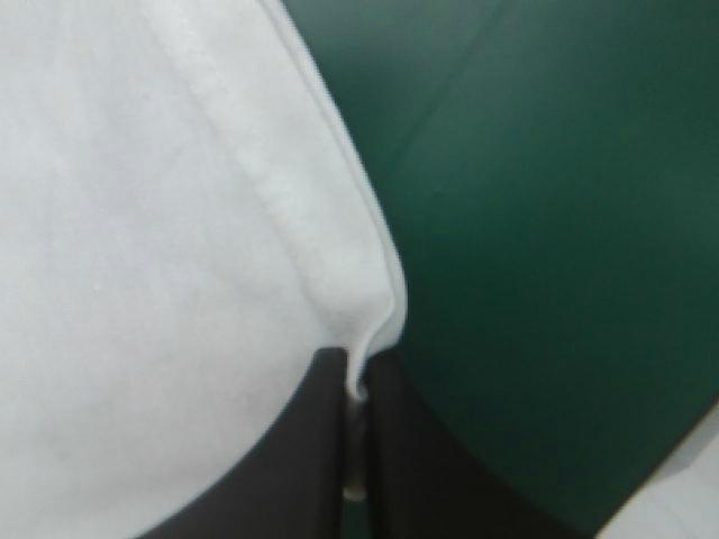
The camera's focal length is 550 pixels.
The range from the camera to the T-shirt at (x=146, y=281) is 11 cm.
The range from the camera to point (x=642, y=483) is 13 cm.
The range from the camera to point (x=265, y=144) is 11 cm.
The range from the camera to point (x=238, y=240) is 11 cm.
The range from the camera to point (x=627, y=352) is 12 cm.
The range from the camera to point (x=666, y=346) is 12 cm.
